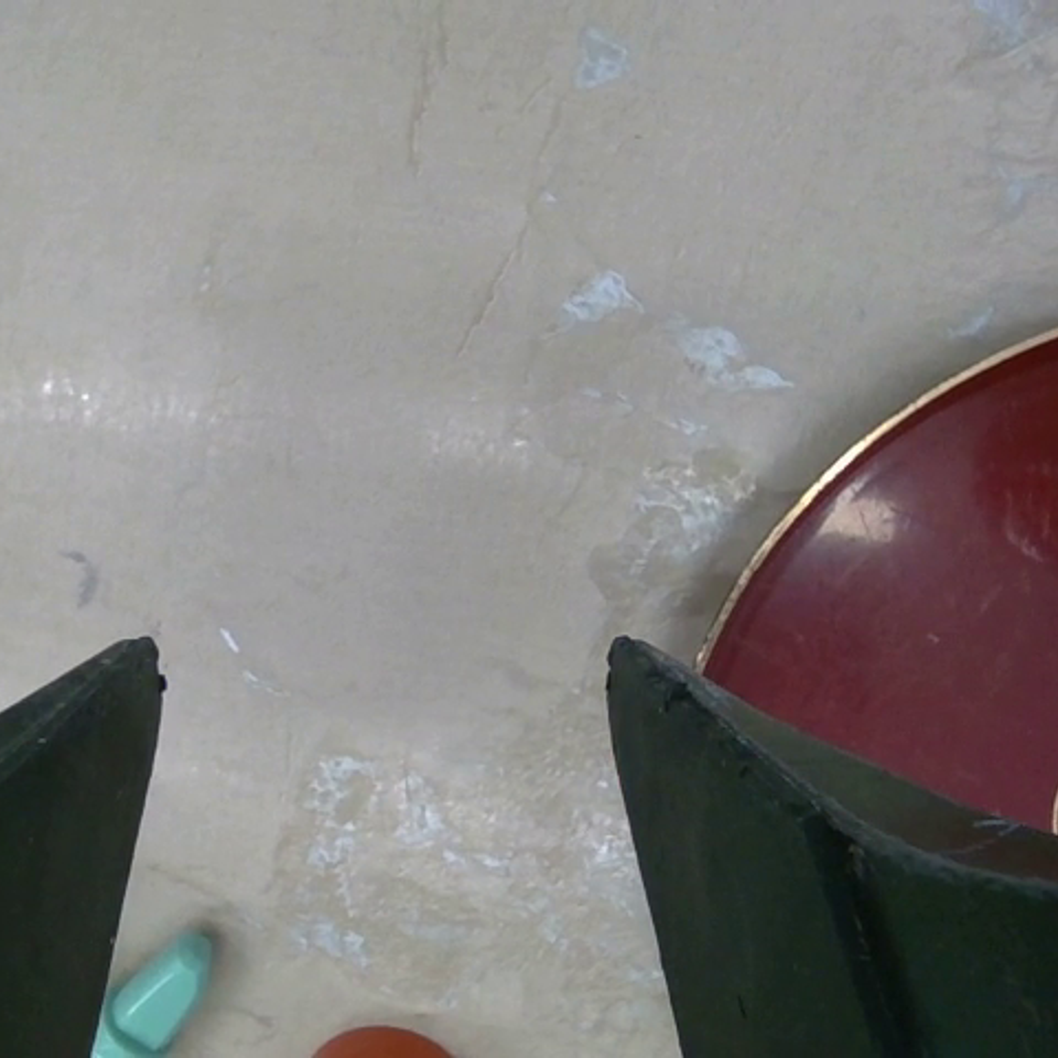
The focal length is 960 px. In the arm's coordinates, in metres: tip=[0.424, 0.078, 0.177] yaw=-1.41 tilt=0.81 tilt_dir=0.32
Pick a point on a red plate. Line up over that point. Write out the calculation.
Red plate: at (990, 622)
Going straight down, the gripper lands at: (463, 617)
Error right in the image: about 0.155 m
Error up in the image: about 0.001 m
Image right, in the arm's axes = (cos(yaw), sin(yaw)) = (cos(-1.41), sin(-1.41)) = (0.160, -0.987)
Image up, in the arm's axes = (-sin(yaw), cos(yaw)) = (0.987, 0.160)
Move = error right * image right + error up * image up = 0.155 * (0.160, -0.987) + 0.001 * (0.987, 0.160) = (0.026, -0.153) m
Goal = tip + move = (0.424, 0.078) + (0.026, -0.153) = (0.450, -0.075) m
Distance to move = sqrt(0.026^2 + (-0.153)^2) = 0.155 m
Lined up to begin with (within 0.02 m)? 0.155 >= 0.02, so no
